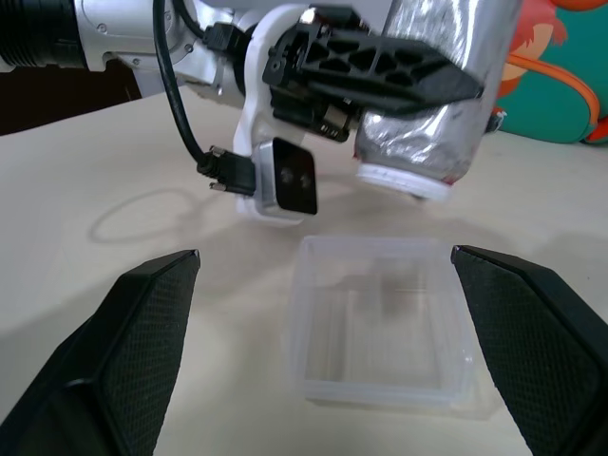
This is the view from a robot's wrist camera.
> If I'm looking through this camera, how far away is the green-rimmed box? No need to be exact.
I can't find the green-rimmed box in this picture.
